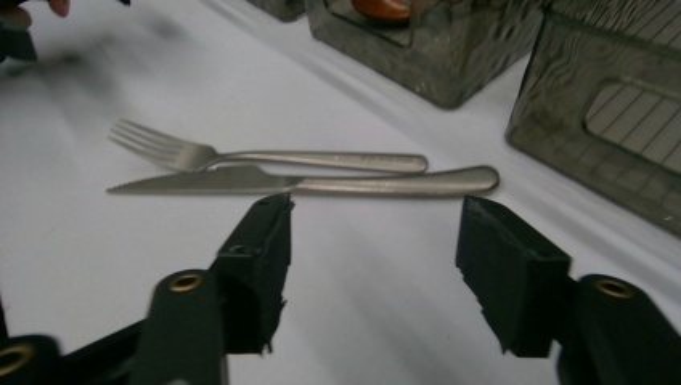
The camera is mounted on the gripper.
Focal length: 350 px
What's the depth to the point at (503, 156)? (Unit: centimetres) 19.5
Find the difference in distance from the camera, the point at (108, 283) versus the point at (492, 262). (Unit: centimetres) 9.8
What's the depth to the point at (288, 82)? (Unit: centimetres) 26.1
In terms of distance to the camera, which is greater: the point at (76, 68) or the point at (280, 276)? point at (76, 68)
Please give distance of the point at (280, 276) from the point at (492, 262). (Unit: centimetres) 5.1
